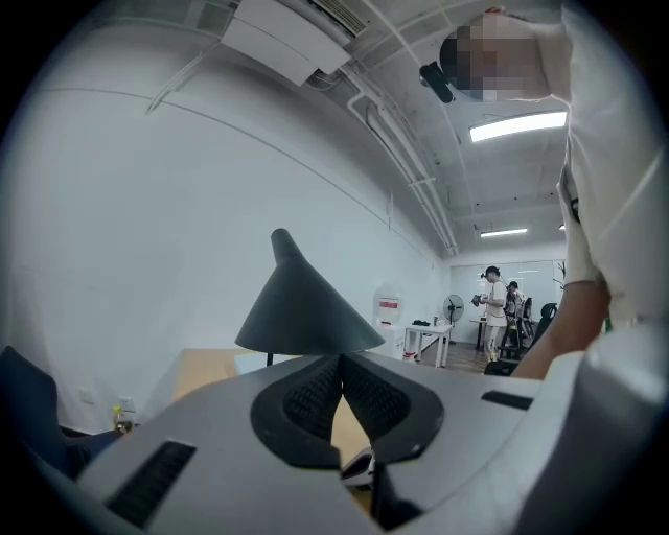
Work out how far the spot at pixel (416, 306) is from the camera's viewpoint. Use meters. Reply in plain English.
2.71m from the camera.
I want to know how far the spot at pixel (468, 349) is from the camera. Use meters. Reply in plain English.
Estimated at 3.14m.
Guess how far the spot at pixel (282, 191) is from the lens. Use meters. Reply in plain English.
About 1.03m from the camera.
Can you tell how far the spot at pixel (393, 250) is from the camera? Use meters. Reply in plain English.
I'd say 2.15m.
